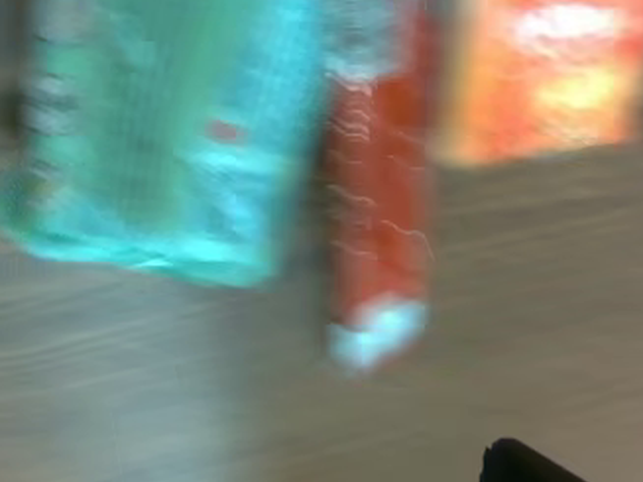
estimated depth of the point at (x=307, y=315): 22 centimeters
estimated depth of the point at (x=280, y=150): 16 centimeters
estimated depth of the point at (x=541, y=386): 27 centimeters
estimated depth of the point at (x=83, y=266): 19 centimeters
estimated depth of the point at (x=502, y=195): 21 centimeters
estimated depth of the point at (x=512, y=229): 22 centimeters
